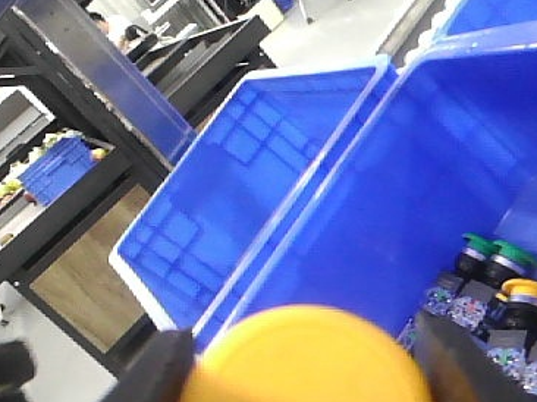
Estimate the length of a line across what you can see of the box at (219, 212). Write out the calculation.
Real span ≈ 31.4 cm
Edge pixels: (148, 312), (322, 70)
Apparent span = √((322 − 148)² + (312 − 70)²) = 298 px
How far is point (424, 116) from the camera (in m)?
0.608
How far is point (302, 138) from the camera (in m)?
1.005
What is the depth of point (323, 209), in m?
0.580
